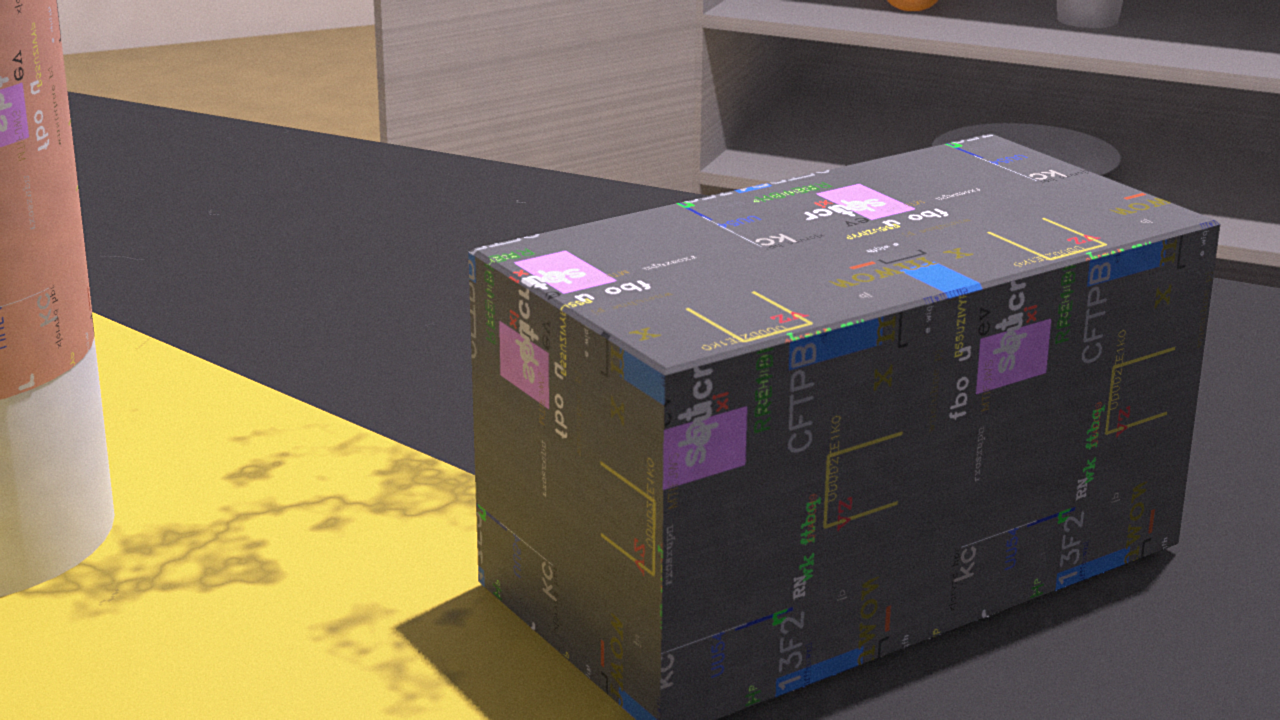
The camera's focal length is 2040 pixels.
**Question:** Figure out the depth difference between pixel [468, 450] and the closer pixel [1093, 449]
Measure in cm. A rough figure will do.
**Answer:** 7 centimeters

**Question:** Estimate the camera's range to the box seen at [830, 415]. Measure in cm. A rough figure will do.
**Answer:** 34 centimeters

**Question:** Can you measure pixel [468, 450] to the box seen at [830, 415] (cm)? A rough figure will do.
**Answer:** 13 centimeters

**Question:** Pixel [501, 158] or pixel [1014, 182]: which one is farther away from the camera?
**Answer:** Pixel [501, 158]

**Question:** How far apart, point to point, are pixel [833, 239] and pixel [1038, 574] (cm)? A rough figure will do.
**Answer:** 8 centimeters

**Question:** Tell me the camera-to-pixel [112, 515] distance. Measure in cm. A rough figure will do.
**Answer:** 41 centimeters

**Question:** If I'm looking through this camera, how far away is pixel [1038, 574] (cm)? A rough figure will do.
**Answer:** 39 centimeters

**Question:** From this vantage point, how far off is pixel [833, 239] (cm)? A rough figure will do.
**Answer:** 37 centimeters

